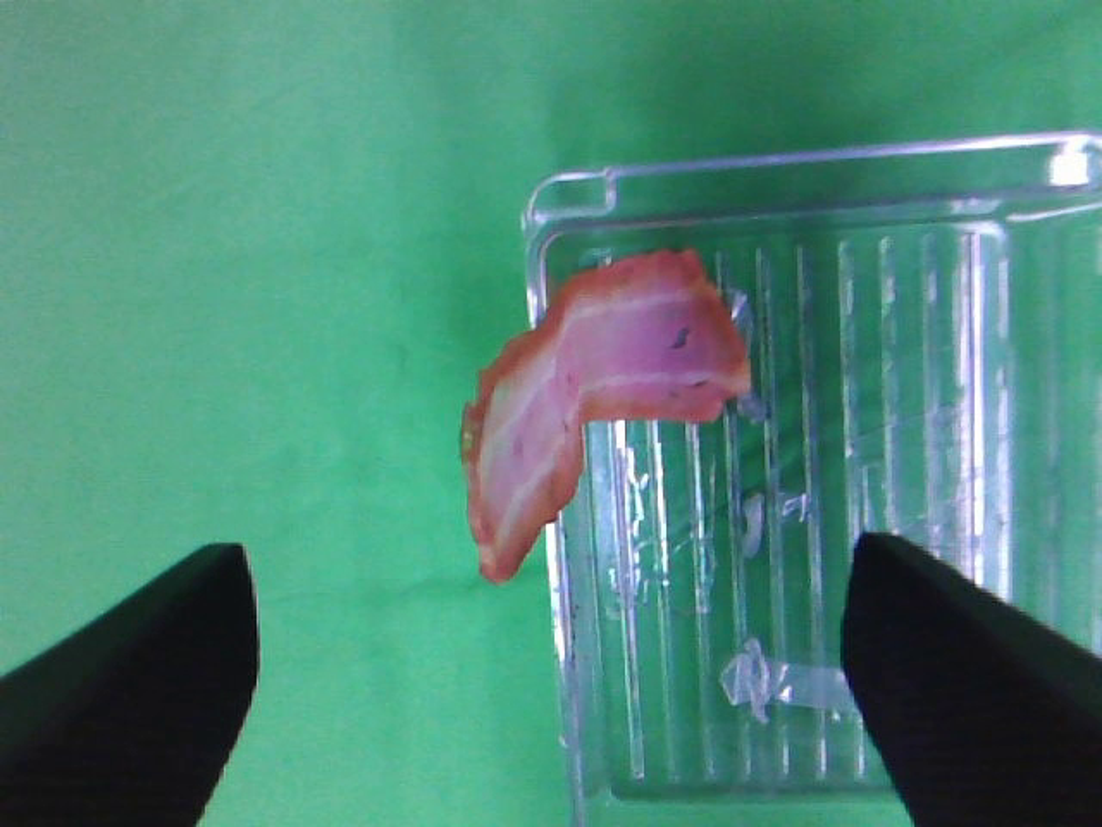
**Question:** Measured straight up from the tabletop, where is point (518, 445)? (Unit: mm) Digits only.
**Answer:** 78

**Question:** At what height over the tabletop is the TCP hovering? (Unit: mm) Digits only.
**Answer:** 130

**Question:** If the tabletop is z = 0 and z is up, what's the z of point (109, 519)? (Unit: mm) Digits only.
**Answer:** 0

